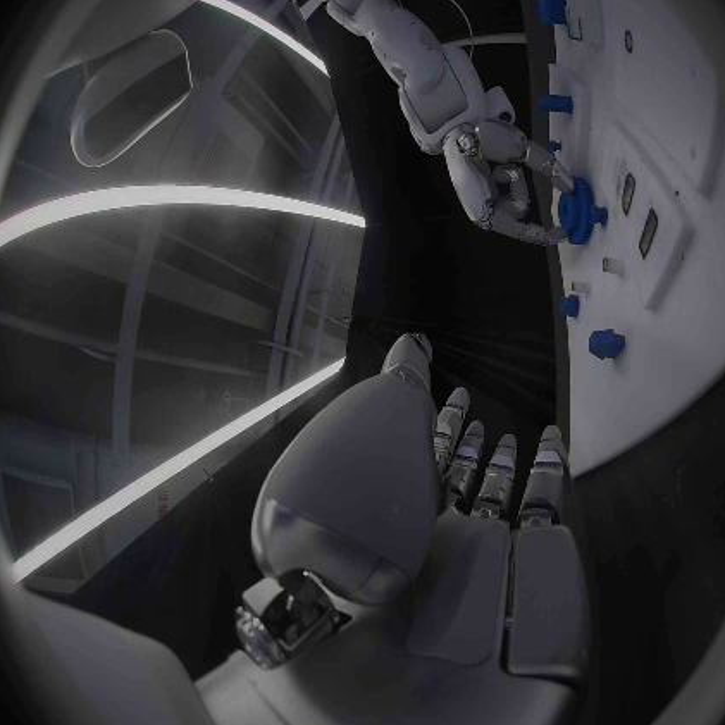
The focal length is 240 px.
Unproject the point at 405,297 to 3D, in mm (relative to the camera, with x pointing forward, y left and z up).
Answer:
(1377, -255, 315)

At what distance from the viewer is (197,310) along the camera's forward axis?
175.9cm

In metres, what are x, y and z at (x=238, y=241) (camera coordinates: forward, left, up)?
(2.022, 1.222, 0.924)

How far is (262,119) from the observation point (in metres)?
1.920

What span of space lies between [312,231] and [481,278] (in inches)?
92.25

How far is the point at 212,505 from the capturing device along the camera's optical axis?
2.416 ft

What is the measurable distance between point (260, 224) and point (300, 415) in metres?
1.850

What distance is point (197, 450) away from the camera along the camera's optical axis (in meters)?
1.243

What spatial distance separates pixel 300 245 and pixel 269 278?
0.545 metres

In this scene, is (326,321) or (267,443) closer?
(267,443)

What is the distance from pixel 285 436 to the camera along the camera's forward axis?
3.504ft

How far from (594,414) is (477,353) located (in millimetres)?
969

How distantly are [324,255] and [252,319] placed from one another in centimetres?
125.0

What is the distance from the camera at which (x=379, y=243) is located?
158.6 centimetres

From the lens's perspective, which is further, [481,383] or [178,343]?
[178,343]

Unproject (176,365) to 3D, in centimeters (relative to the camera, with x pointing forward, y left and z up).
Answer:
(167.3, 158.9, -3.0)

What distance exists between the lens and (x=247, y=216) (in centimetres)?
203.9

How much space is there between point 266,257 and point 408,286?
1.708 metres

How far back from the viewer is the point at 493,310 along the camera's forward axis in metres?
1.033

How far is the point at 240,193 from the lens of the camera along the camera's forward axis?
48.42 inches

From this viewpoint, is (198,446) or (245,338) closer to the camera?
(198,446)

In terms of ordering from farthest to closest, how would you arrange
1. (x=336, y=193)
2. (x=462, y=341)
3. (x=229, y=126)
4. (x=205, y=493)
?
(x=336, y=193), (x=229, y=126), (x=462, y=341), (x=205, y=493)

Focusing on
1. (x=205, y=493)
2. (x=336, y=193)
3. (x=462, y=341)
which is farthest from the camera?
(x=336, y=193)
